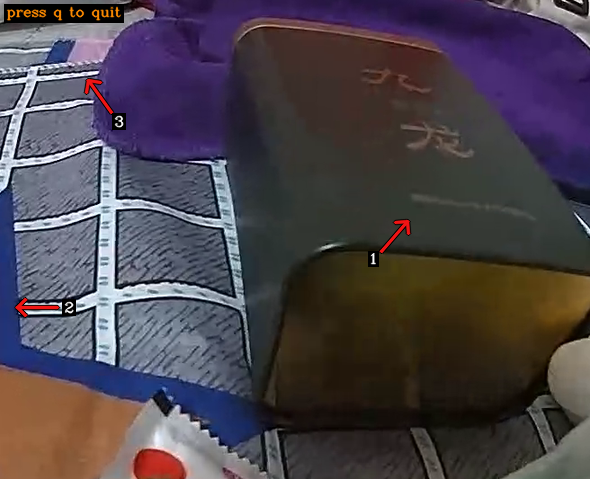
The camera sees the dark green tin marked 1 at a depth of 4.0 inches.
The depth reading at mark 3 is 9.9 inches.
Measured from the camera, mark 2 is 5.6 inches away.
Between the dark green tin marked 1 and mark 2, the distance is 4.3 inches.
